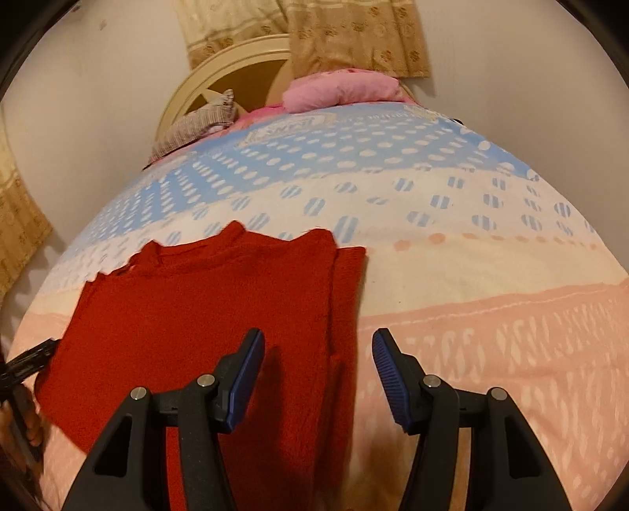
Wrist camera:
The spot at pixel x=309, y=448 lies at roughly 0.09 metres from the camera.
The offset in depth of the spot at pixel x=205, y=81 relative to the spot at pixel x=325, y=96 is 0.27 metres.
Between the spot at pixel x=257, y=276 and the spot at pixel x=452, y=96, the greater distance from the camera belongs to the spot at pixel x=452, y=96.
From the lens, the spot at pixel x=335, y=186 is about 0.30 metres away.
The distance of the spot at pixel x=325, y=96 from the spot at pixel x=178, y=182 is about 0.72 metres.
The spot at pixel x=178, y=182 is at a depth of 0.54 metres.
